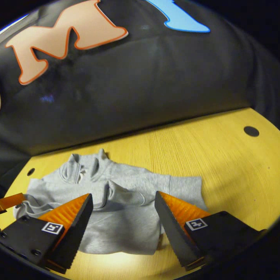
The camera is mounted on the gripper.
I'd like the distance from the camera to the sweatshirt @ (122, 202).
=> 17.5 centimetres
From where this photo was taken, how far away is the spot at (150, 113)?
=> 37.0 centimetres
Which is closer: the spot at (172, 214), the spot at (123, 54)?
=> The spot at (172, 214)
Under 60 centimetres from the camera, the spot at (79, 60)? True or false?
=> True
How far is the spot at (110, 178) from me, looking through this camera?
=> 25.0 centimetres
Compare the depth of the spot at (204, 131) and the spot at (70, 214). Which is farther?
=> The spot at (204, 131)
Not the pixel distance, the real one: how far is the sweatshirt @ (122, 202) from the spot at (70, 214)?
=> 10.8 centimetres
